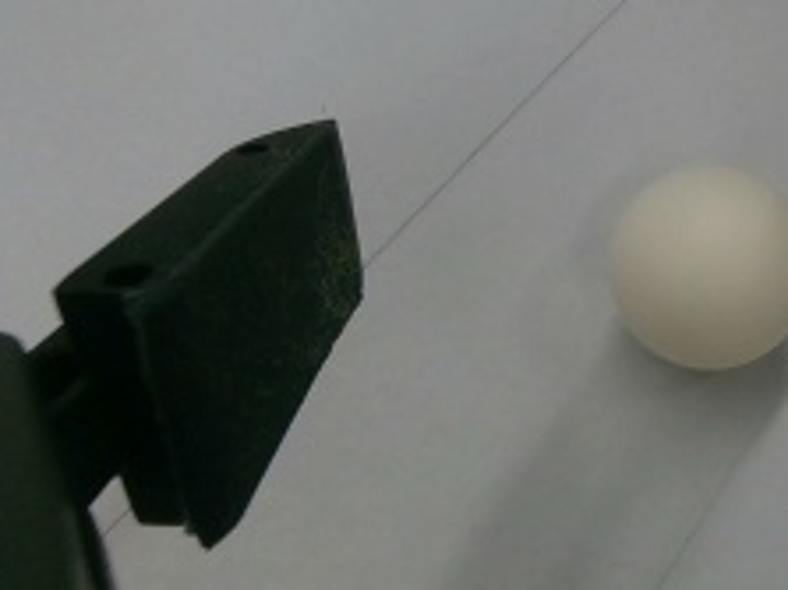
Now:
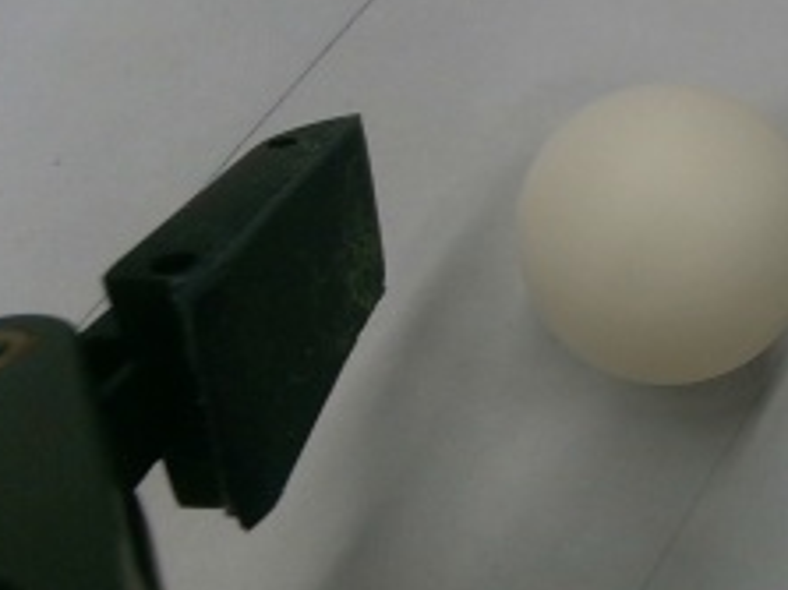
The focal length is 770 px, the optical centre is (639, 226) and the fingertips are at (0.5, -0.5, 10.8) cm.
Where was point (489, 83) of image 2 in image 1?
[584, 176]
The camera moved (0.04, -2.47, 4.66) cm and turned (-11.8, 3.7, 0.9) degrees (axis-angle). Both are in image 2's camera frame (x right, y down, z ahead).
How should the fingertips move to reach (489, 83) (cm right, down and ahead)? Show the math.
In image 1: (584, 176)
Lens distortion: small
Corrected for the turn = (584, 176) rotated by (11.8, -3.7, -0.9) degrees = (529, 13)
Parallax in y = 13 - 83 = -70 px
Pixels from centre = 13 - 226 = -213 px
Depth = (focal length * move down - pixels from centre * move ahead) / parallax = (770 * (-2.47) - (-213) * 4.66) / (-70) = (-1901.9 - (-992.58)) / (-70) = -909.32 / (-70) = 13.0 cm
Right of the camera = (x - centre x) * depth / focal length = (489 - 639) * 13.0 / 770 = -2.5 cm
Down from the camera = (y - centre y) * depth / focal length = (83 - 226) * 13.0 / 770 = -2.4 cm
Offset = (right, down, depth) - fingertips = (-2.5, -2.4, 13.0) - (0.5, -0.5, 10.8) = (-3.0, -1.9, 2.2) cm
Would closing now pinch that exact spot? no
